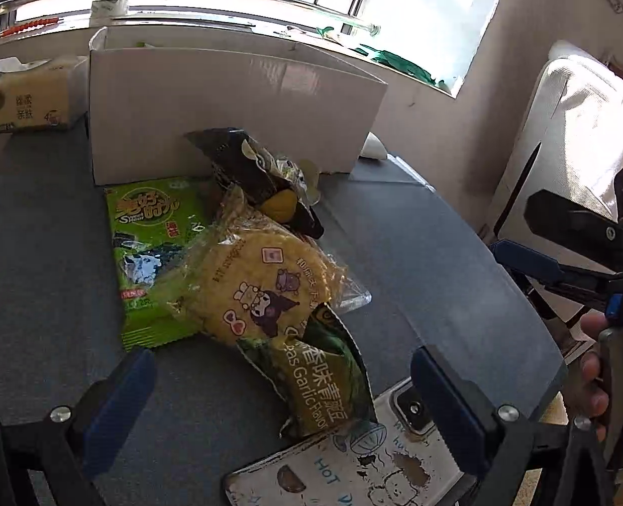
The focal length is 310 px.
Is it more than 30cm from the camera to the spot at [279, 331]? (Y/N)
N.
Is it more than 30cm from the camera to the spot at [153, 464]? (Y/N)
N.
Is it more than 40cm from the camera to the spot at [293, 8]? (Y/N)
Y.
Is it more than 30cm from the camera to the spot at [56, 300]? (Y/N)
N.
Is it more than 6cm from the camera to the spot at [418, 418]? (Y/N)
Y.
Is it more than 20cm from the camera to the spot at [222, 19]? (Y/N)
Y.
